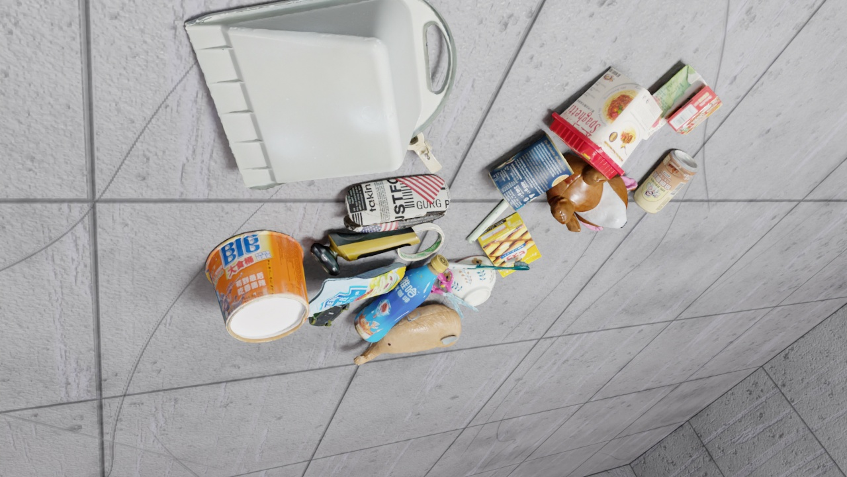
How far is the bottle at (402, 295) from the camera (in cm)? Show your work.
Endpoints: (359, 335), (446, 259)
Real size: about 21.1 cm
Size in the image = sqrt((446 - 359)^2 + (335 - 259)^2) = 116 px
Focal length: about 610 px
Distance from the camera = focal length * real size / size in the image = 610 * 21.1 / 116 = 111.0 cm
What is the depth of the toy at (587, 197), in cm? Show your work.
Endpoints: (546, 191), (628, 191)
Real size: about 13.9 cm
Size in the image = 628 - 546 = 82 px
Distance from the camera = focal length * real size / size in the image = 610 * 13.9 / 82 = 103.4 cm
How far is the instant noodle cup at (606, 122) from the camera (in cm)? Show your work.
Endpoints: (636, 83), (578, 155)
Real size: about 13.6 cm
Size in the image = sqrt((636 - 578)^2 + (155 - 83)^2) = 92 px
Distance from the camera = focal length * real size / size in the image = 610 * 13.6 / 92 = 90.2 cm
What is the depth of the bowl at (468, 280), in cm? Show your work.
Endpoints: (438, 276), (490, 295)
Real size: about 10.7 cm
Size in the image = sqrt((490 - 438)^2 + (295 - 276)^2) = 55 px
Distance from the camera = focal length * real size / size in the image = 610 * 10.7 / 55 = 118.7 cm
